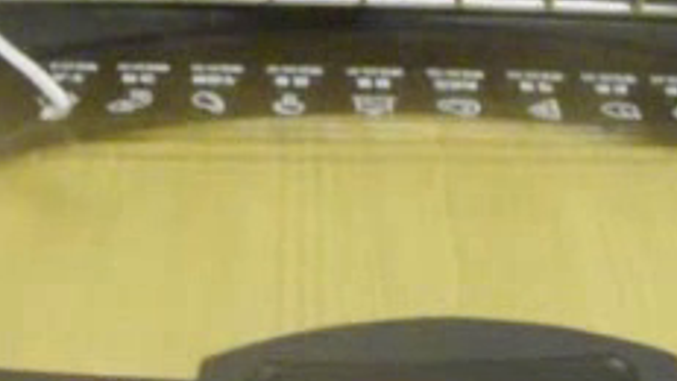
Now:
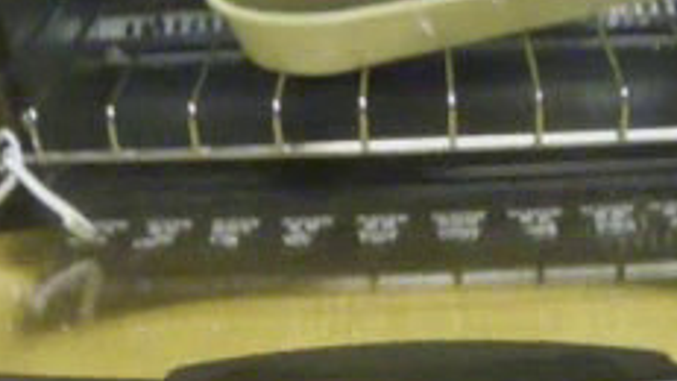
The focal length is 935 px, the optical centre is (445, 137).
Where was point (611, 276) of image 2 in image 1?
[604, 140]
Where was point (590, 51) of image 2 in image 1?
out of view
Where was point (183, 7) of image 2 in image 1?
out of view
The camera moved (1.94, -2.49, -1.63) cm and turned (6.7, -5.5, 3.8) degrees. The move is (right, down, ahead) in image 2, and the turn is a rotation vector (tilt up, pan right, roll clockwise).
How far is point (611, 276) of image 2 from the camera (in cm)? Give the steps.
In image 1: (604, 140)
Lens distortion: too large to triangulate
Depth by eye: about 29.0 cm
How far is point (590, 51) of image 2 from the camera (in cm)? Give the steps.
In image 1: out of view, so can't triangulate
Depth by eye: about 33.3 cm
